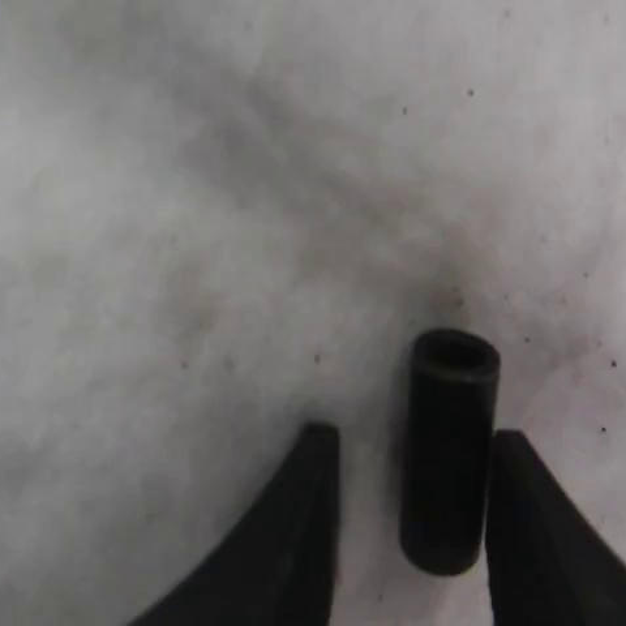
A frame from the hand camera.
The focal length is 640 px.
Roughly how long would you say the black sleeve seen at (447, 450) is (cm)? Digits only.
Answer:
4.7
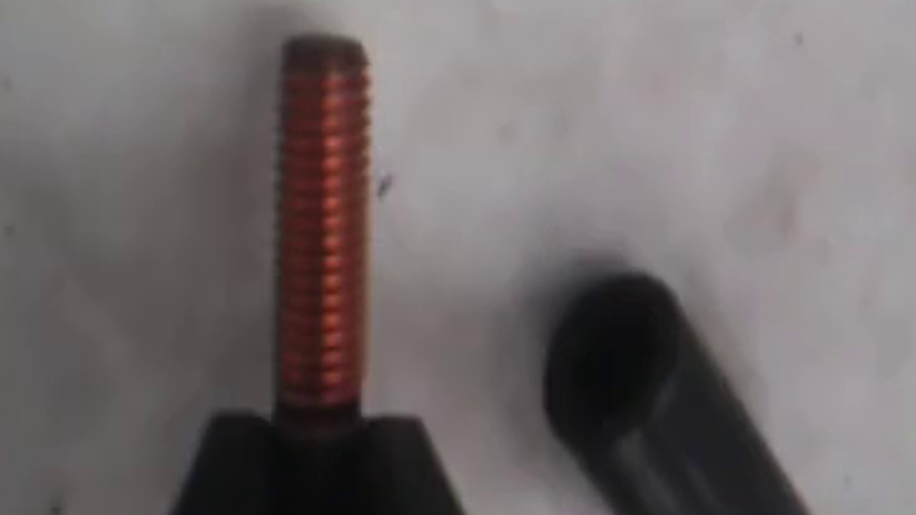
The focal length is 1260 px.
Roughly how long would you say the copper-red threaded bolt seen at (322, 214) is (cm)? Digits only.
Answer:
3.5
